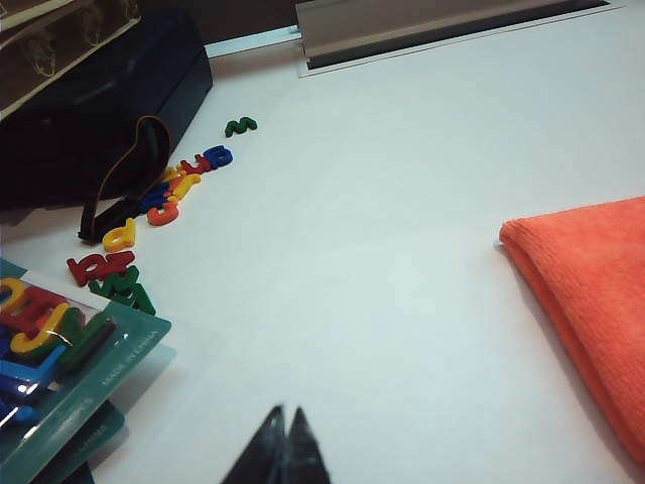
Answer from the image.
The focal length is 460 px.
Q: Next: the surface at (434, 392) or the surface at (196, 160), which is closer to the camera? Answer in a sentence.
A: The closer one is the surface at (434, 392).
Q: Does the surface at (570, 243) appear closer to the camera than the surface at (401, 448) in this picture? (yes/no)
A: no
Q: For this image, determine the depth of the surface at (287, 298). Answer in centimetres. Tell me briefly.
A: About 27.6 centimetres from the camera.
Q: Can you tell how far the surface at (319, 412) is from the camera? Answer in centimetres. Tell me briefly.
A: 21.6 centimetres, roughly.
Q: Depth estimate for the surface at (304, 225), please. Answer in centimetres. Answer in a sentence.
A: The depth is 32.9 centimetres.
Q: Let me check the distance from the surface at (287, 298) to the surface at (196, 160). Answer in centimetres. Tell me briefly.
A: Close to 21.6 centimetres.
